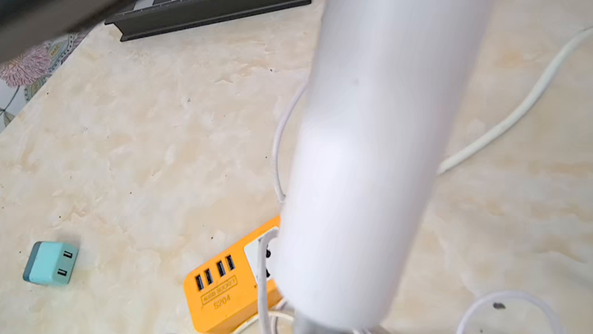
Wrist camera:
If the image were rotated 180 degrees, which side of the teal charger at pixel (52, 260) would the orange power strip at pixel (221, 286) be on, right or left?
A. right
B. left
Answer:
B. left
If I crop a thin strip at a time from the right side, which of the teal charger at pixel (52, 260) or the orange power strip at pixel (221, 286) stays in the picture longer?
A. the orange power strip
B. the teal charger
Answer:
B. the teal charger
